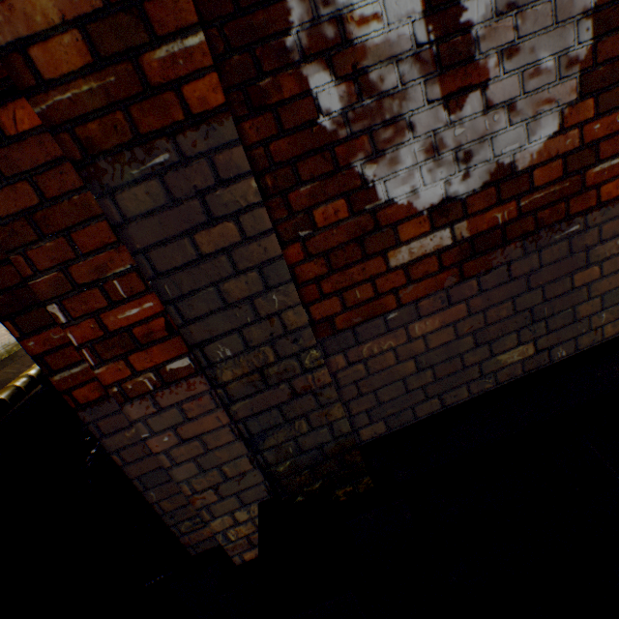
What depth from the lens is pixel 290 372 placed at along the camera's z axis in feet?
4.01

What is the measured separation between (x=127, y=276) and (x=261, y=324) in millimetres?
505

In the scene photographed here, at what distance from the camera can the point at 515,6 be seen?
111 centimetres

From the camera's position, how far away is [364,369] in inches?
58.8

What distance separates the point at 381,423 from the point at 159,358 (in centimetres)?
112

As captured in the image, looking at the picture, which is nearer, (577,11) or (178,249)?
(178,249)

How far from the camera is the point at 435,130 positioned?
1.20 meters

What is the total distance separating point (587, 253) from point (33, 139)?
2251mm

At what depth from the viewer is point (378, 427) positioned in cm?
162

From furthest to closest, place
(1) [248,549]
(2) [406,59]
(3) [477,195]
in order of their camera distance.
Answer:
(1) [248,549], (3) [477,195], (2) [406,59]

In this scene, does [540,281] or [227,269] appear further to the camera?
[540,281]

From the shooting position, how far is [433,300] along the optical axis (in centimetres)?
143

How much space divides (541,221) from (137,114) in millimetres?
1618

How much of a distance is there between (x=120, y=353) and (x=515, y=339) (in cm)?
181

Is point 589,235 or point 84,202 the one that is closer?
point 84,202

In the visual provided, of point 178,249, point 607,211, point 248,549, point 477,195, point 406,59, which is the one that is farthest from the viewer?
point 248,549

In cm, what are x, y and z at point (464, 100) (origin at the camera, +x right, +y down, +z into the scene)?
(59, -80, 118)

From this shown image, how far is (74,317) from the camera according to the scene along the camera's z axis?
1119 millimetres

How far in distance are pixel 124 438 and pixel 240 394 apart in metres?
0.72

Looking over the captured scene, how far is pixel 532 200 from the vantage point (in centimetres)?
135

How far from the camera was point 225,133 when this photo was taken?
918 millimetres

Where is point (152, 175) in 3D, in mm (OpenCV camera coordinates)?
(-469, -400, 924)

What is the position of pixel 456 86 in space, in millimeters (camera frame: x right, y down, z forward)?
(556, -840, 1166)
